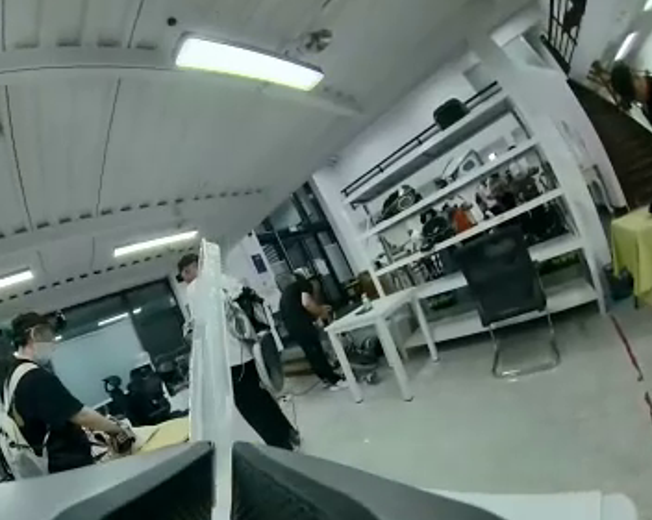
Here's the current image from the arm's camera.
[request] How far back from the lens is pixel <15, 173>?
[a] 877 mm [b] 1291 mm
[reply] b
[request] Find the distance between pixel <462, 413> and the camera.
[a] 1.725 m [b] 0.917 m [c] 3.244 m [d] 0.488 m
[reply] a
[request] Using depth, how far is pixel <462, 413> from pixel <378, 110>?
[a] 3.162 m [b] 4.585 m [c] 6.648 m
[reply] a
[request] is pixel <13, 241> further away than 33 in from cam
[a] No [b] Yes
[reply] b
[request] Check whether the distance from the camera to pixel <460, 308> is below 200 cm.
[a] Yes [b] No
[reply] b
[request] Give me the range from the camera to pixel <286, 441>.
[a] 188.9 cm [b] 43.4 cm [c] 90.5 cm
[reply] a
